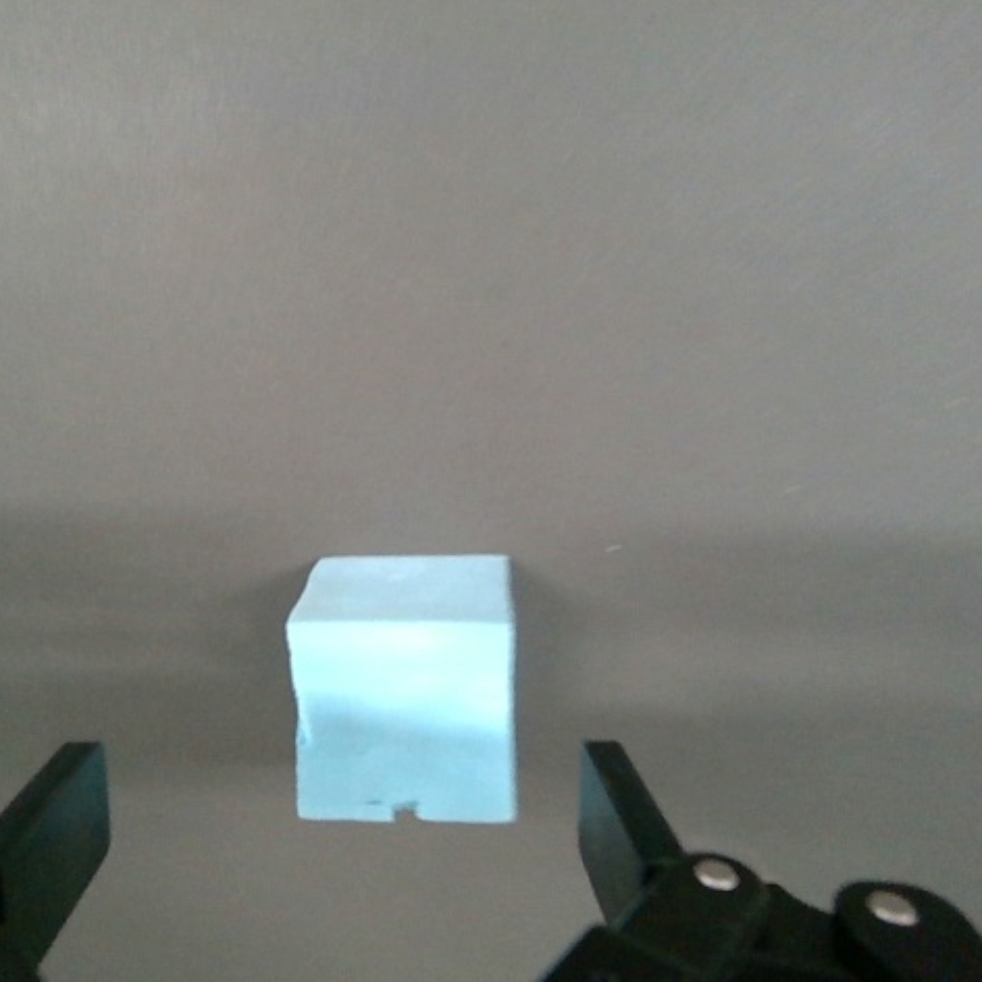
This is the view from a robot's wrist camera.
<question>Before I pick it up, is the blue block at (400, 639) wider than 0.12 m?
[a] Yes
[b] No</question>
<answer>[b]</answer>
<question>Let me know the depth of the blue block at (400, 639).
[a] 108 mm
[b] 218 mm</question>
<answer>[b]</answer>
